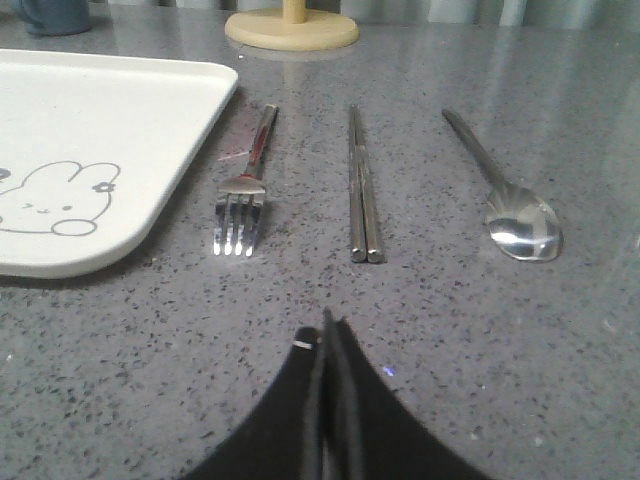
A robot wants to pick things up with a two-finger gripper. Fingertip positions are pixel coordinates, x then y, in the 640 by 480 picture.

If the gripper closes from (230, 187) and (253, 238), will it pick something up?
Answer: No

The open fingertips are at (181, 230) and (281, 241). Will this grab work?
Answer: No

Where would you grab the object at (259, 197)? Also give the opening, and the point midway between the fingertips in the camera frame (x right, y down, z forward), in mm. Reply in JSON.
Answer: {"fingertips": [[197, 207], [285, 211]], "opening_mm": 44, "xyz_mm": [-38, -9, 247]}

